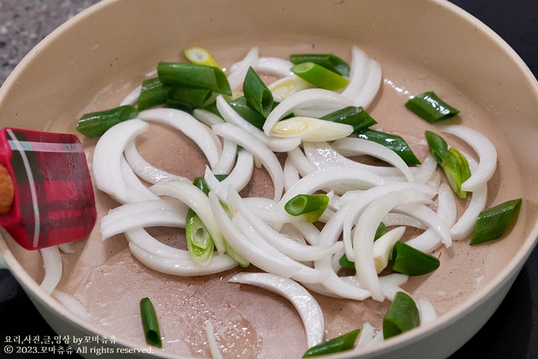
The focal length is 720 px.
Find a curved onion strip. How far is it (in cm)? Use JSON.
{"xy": [277, 237], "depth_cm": 34.5}
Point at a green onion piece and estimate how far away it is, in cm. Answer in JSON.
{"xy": [193, 76], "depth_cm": 40.2}
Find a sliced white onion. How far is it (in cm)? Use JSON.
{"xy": [182, 264], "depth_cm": 34.6}
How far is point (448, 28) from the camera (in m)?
0.403
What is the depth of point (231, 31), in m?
0.440
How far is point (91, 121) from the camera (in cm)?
39.8
